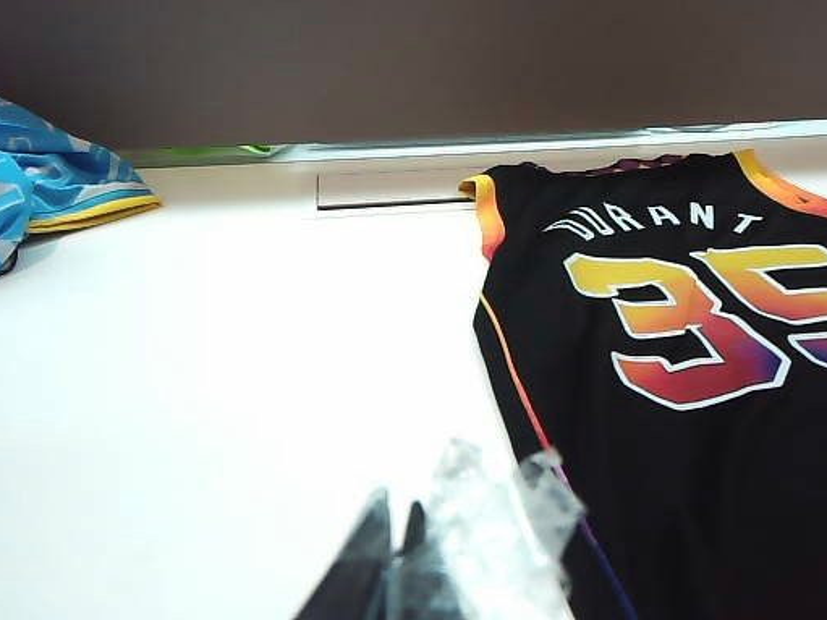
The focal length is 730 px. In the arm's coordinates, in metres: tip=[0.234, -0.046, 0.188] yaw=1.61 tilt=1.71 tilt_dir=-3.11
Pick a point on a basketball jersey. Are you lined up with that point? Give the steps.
Basketball jersey: at (748, 379)
Spot straight below the gripper: below the picture
Offset right in the picture ≈ 0.160 m
Offset up in the picture ≈ 0.276 m
Picture right, in the arm's axes = (cos(yaw), sin(yaw)) = (cos(1.61), sin(1.61)) = (-0.039, 0.999)
Picture up, in the arm's axes = (-sin(yaw), cos(yaw)) = (-0.999, -0.039)
Move = offset right × picture right + offset up × picture up = 0.160 × (-0.039, 0.999) + 0.276 × (-0.999, -0.039) = (-0.282, 0.149) m
New position = tip + move = (0.234, -0.046) + (-0.282, 0.149) = (-0.048, 0.103) m
Distance to move = √((-0.282)² + 0.149²) = 0.319 m
Lined up (within 0.02 m)? 0.319 ≥ 0.02, so no
